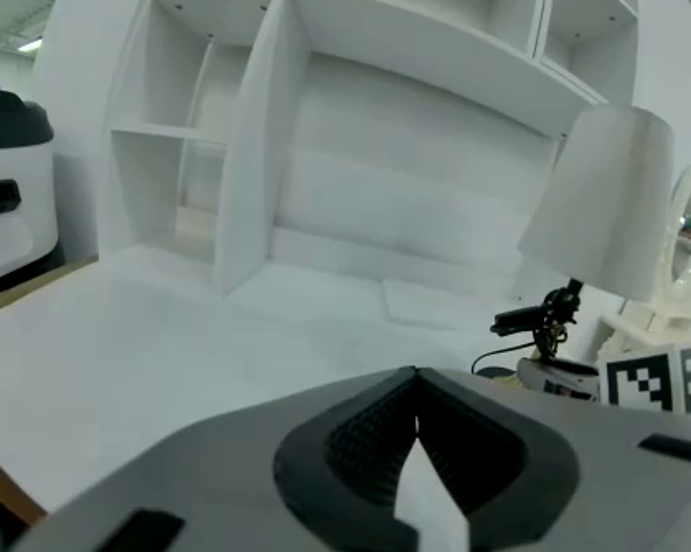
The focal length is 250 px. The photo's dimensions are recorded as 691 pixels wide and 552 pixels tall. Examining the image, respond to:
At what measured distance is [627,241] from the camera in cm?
11.4

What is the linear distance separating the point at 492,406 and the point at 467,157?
617 mm

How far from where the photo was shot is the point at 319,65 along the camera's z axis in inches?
18.49

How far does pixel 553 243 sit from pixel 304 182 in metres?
0.54

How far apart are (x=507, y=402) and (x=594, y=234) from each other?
0.17m

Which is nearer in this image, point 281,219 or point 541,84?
point 541,84

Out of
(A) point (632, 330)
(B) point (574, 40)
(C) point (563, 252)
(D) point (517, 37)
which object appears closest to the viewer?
(C) point (563, 252)

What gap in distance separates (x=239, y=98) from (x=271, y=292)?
0.33 metres

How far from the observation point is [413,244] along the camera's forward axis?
620 mm

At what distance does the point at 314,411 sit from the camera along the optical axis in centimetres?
8.0

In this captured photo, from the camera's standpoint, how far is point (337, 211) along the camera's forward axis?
60.5 cm

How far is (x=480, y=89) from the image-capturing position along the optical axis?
1.267 ft

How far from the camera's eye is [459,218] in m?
0.58

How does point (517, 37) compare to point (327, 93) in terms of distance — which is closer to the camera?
point (517, 37)

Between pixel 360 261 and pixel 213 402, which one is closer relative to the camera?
pixel 213 402

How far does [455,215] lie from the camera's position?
580mm

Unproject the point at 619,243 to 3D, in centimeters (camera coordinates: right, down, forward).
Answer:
(21.0, -1.9, 11.9)

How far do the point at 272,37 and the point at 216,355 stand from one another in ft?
1.46

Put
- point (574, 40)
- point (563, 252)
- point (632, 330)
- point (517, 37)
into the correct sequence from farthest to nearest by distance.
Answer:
point (632, 330), point (574, 40), point (517, 37), point (563, 252)

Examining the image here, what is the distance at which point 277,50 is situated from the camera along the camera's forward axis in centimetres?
31.3

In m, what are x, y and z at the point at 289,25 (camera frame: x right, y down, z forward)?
(-0.122, -0.400, 0.302)

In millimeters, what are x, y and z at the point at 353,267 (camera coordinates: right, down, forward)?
(20, -20, 632)

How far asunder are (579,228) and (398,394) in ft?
0.65
